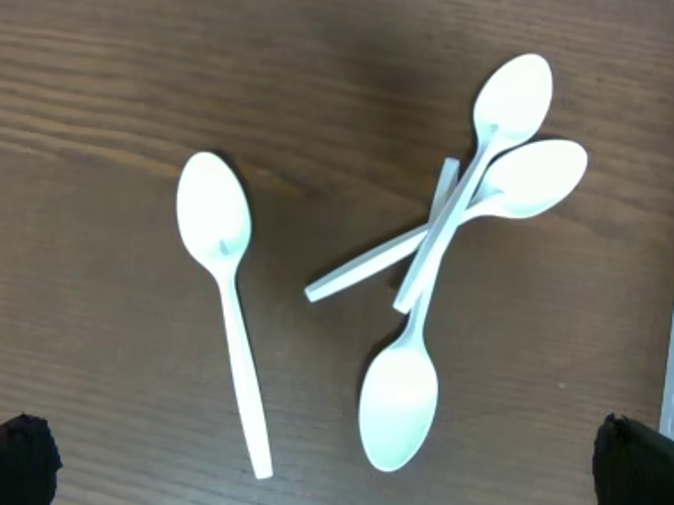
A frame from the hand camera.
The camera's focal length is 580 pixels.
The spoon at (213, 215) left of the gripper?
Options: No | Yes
Yes
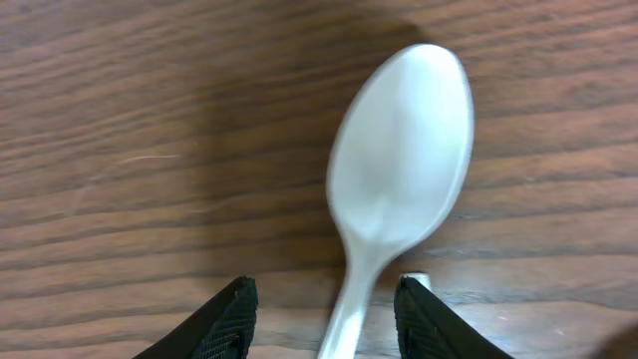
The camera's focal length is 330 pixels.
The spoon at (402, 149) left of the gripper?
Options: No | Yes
No
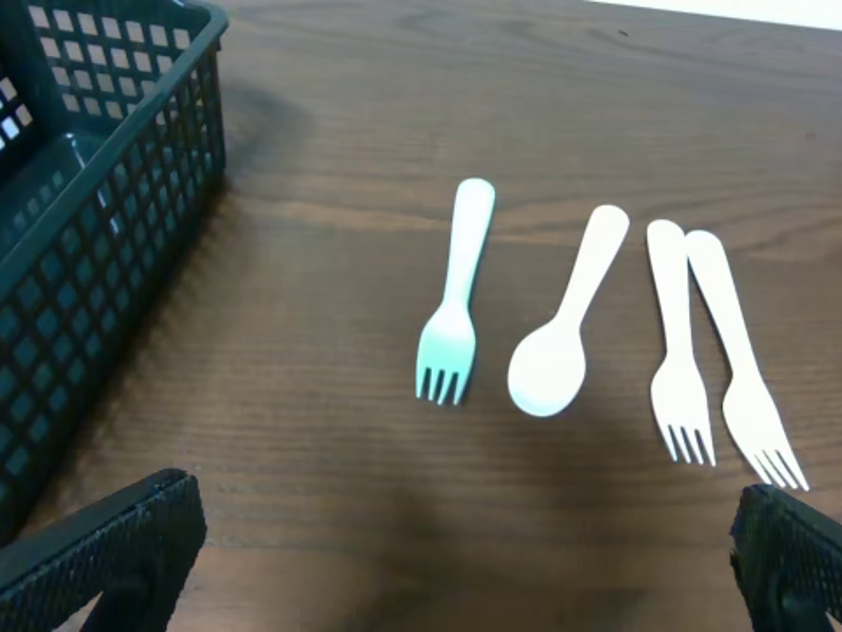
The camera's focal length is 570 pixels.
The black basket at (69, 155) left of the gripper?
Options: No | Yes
Yes
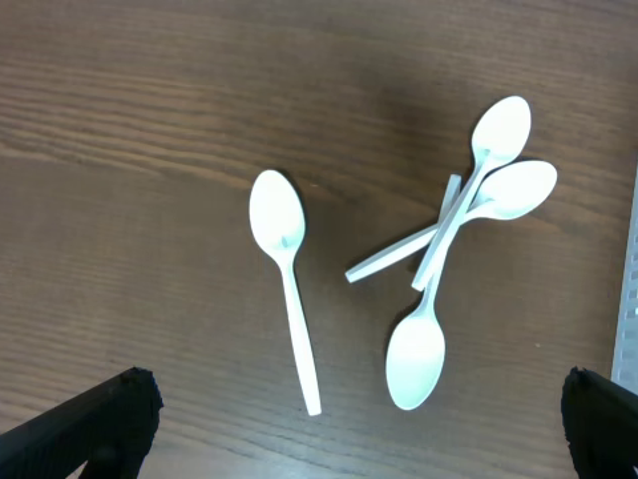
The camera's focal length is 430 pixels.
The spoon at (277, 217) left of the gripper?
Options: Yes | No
Yes
